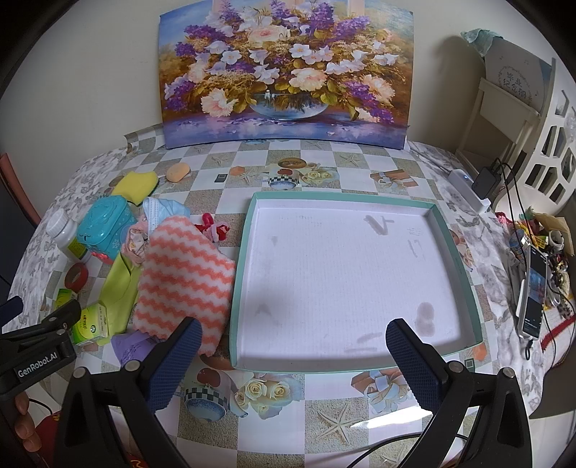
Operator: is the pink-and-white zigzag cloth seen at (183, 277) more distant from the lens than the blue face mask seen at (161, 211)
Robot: no
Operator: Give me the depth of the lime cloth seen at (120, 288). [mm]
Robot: The lime cloth seen at (120, 288) sits about 240 mm away.
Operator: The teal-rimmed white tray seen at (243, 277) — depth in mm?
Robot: Close to 253 mm.
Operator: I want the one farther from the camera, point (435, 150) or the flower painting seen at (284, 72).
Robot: It would be point (435, 150).
